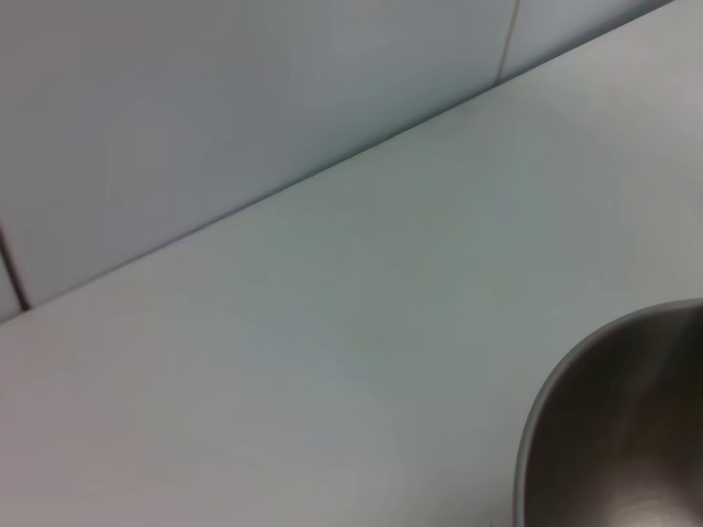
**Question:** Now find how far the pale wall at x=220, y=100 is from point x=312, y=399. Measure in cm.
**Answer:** 16.9 cm or so.

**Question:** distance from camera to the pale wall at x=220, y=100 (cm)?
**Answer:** About 36.5 cm from the camera.

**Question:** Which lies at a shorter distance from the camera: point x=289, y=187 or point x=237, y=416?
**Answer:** Point x=237, y=416 is the nearer one.

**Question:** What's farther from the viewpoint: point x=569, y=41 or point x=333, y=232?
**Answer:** The more distant is point x=569, y=41.

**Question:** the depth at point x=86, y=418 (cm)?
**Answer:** It's about 30.7 cm away.

